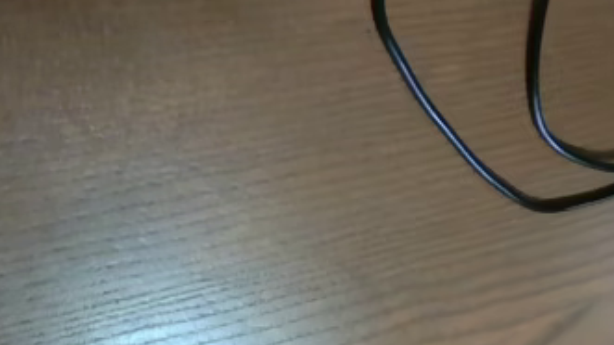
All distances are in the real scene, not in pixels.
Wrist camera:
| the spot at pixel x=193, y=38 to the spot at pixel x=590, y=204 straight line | 19.8 cm |
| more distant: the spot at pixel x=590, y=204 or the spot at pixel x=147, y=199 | The spot at pixel x=590, y=204 |
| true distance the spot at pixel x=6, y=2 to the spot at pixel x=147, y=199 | 6.9 cm |
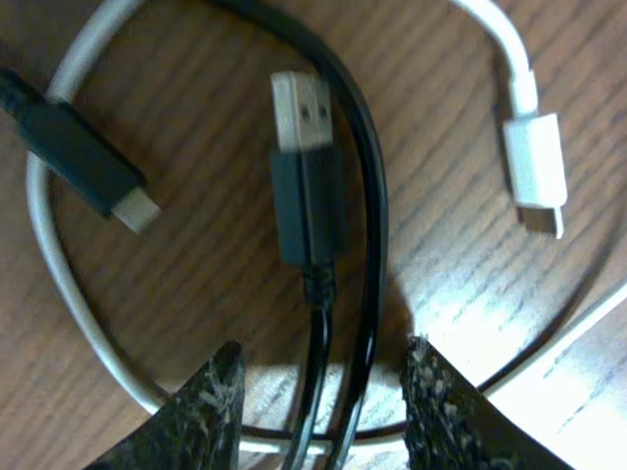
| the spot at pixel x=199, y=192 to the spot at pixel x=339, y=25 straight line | 4.3 cm |
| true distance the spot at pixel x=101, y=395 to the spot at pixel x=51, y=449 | 2.1 cm |
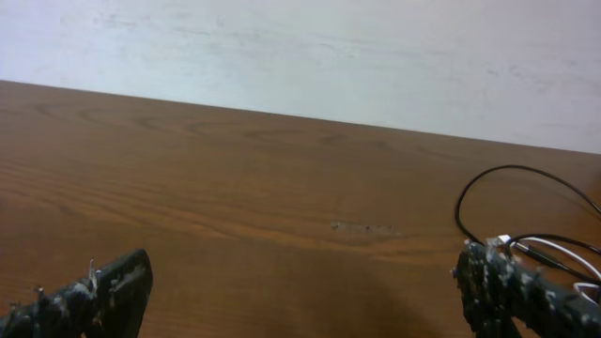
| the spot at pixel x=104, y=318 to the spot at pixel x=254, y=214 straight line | 28.1 cm |
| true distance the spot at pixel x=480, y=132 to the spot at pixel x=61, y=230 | 68.3 cm |
